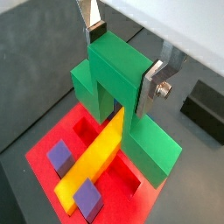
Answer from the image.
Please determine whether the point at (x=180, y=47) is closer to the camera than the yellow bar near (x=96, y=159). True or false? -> true
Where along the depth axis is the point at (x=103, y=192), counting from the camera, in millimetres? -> approximately 247 mm
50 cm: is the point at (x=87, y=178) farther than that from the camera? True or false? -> false
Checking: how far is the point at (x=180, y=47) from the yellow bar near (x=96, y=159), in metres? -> approximately 0.206 m
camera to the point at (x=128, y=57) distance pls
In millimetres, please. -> approximately 138 mm
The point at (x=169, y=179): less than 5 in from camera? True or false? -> false
